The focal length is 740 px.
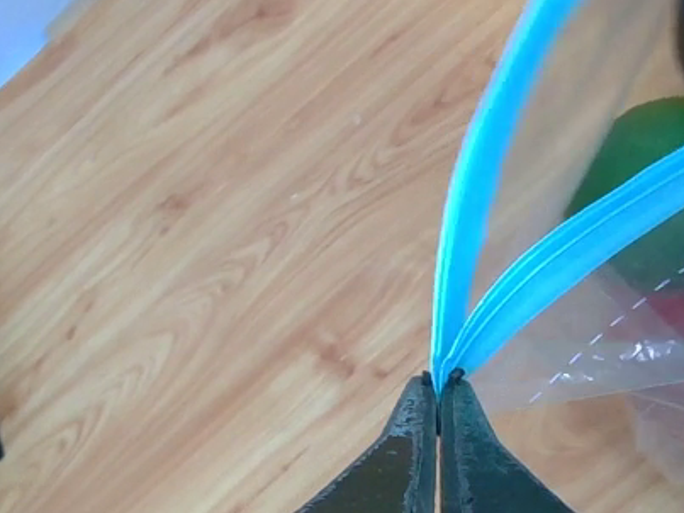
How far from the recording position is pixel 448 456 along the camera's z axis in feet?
0.332

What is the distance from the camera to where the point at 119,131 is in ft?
1.946

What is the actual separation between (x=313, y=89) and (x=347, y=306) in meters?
0.166

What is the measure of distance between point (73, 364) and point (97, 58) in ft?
0.858

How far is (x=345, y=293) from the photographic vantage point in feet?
1.458

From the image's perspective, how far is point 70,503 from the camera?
18.89 inches

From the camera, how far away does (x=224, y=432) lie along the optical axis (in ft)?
1.466

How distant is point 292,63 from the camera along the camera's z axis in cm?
53.6

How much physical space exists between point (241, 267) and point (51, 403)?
0.163 metres

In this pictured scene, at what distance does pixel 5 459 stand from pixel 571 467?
0.381 m

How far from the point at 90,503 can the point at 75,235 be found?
20.0cm

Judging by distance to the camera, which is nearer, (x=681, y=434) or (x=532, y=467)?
(x=681, y=434)

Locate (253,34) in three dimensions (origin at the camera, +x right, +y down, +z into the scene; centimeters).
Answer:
(-6.2, -16.2, 56.6)

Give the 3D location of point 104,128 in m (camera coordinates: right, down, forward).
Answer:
(-0.179, -0.097, 0.603)

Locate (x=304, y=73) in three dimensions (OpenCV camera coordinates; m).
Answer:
(-0.023, -0.126, 0.528)

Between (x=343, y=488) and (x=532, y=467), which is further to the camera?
(x=532, y=467)

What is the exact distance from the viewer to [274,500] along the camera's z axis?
414 mm

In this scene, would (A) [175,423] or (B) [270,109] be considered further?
(B) [270,109]

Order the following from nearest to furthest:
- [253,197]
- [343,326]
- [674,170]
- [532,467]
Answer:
[674,170] → [532,467] → [343,326] → [253,197]

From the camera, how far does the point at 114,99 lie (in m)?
0.610

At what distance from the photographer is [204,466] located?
44.4 centimetres

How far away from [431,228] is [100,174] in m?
0.279

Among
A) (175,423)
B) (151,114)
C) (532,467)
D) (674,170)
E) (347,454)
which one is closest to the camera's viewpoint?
(674,170)
